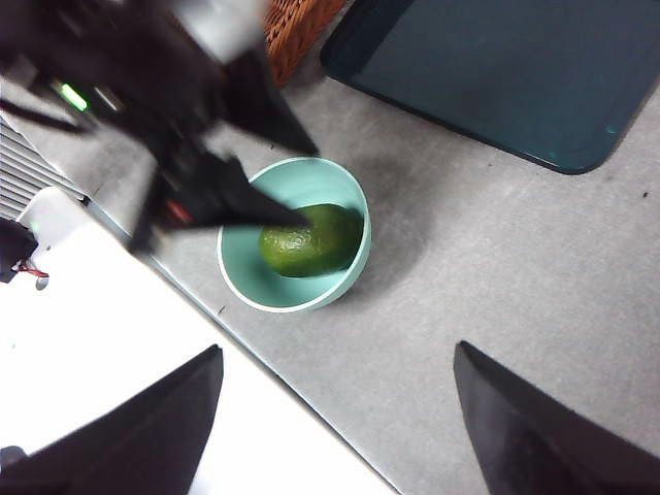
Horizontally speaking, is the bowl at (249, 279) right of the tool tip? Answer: No.
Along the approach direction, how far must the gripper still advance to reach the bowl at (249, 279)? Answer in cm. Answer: About 21.6 cm.
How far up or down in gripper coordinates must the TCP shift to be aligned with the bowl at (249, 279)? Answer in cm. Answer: Down: 8.0 cm.
